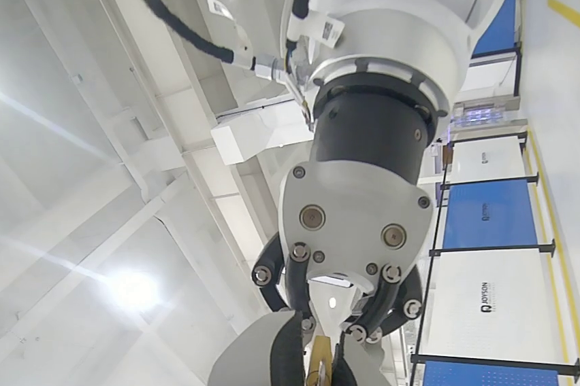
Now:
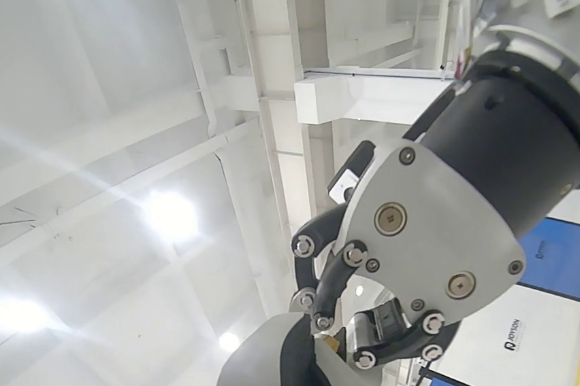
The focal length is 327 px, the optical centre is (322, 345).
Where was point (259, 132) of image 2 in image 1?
[192, 185]
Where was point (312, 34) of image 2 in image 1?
[213, 81]
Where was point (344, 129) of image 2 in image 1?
[270, 158]
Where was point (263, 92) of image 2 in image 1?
[184, 146]
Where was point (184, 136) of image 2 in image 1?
[121, 209]
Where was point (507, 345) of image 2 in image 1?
[484, 309]
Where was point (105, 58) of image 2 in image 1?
[24, 158]
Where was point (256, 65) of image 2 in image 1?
[169, 124]
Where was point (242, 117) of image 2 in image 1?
[171, 176]
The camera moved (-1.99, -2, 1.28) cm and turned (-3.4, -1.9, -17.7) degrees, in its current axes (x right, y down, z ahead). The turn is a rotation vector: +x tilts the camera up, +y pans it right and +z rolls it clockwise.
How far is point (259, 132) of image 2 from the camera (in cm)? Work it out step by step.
In image 1: (192, 185)
Lens distortion: small
Corrected for the turn = (192, 185) rotated by (3.4, 1.9, 17.7) degrees = (259, 131)
Shift in y = 131 − 132 = -1 px, too small to triangulate
Depth by eye ≈ 798.7 cm
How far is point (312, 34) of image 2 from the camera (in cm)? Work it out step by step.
In image 1: (213, 81)
Lens distortion: too large to triangulate
Depth by eye ≈ 617.5 cm
